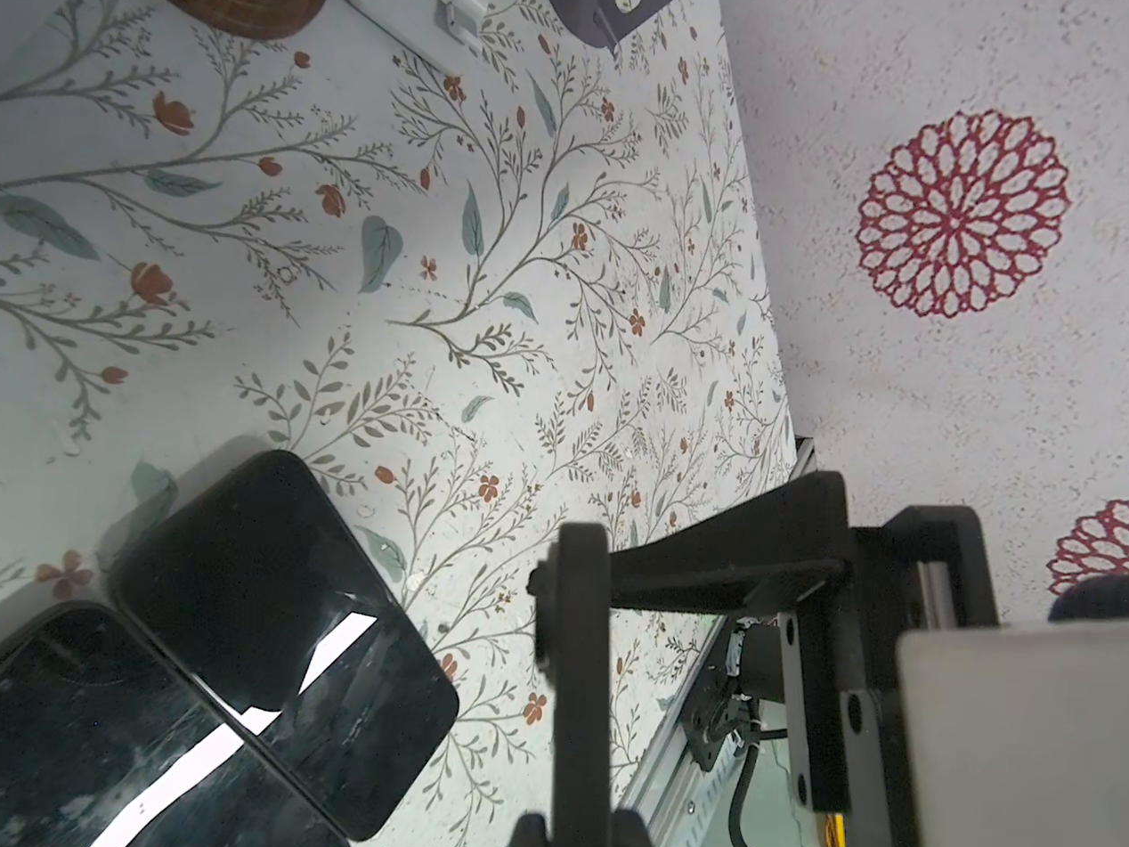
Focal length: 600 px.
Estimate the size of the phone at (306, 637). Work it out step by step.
True size: about 14.4 cm
Endpoints: (185, 506), (424, 764)
Size in the image = sqrt((424 - 185)^2 + (764 - 506)^2) = 352 px
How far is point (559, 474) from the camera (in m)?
0.357
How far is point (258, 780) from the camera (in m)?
0.215
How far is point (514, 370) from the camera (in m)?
0.325
